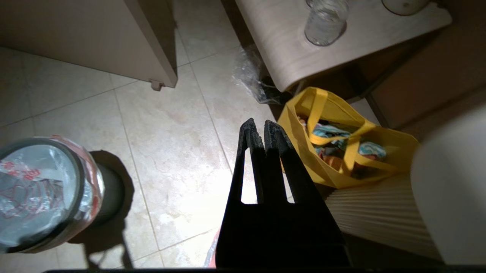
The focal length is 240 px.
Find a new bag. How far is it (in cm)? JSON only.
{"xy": [34, 190], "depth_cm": 61.0}
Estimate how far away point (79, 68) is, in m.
0.951
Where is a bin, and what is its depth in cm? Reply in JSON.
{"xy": [77, 178], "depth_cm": 57.1}
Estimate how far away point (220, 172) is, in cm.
84.3
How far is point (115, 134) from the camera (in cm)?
88.1
